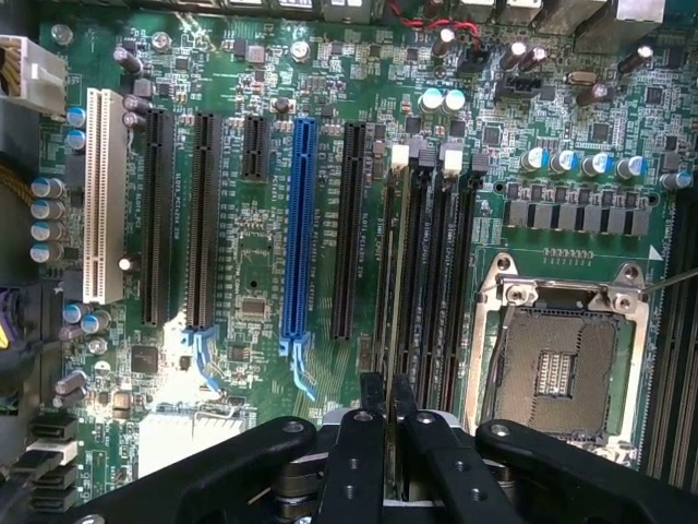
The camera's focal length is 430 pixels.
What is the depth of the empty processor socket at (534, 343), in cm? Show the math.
Actual size ≈ 7.8 cm
Endpoints: (471, 337), (645, 356)
Apparent size = sqrt((645 - 471)^2 + (356 - 337)^2) = 175 px
Distance = focal length * actual size / apparent size = 430 * 7.8 / 175 = 19.2 cm
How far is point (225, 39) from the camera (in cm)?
17.7
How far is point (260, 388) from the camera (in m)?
0.190
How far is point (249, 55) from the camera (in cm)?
17.6
